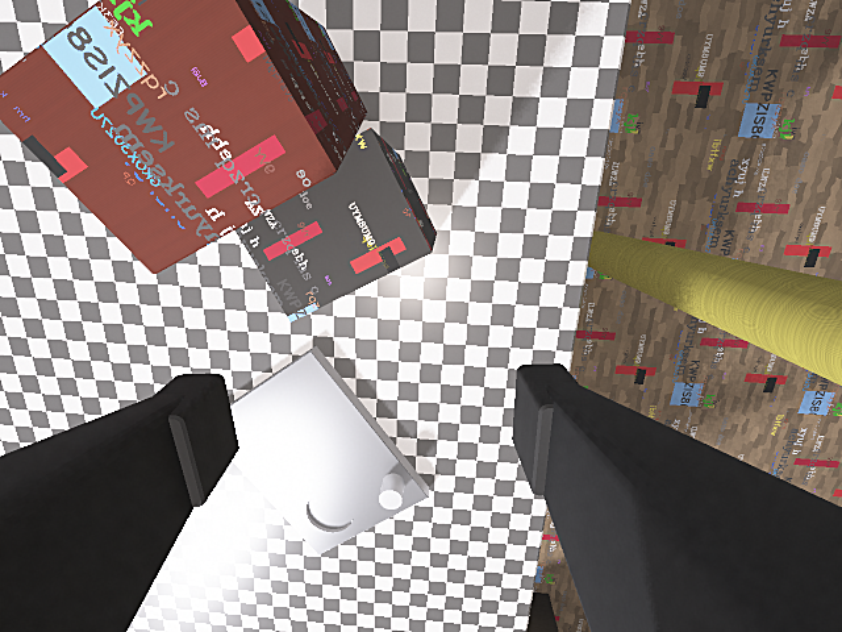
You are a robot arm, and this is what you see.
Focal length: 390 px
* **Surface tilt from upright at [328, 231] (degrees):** 90°
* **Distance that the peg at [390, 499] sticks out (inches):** 0.7 inches
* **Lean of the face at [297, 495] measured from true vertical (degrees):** 90°
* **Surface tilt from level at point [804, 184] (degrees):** 0°
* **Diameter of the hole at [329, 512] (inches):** 1.5 inches
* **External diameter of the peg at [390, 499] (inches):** 0.7 inches
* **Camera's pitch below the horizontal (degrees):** 73°
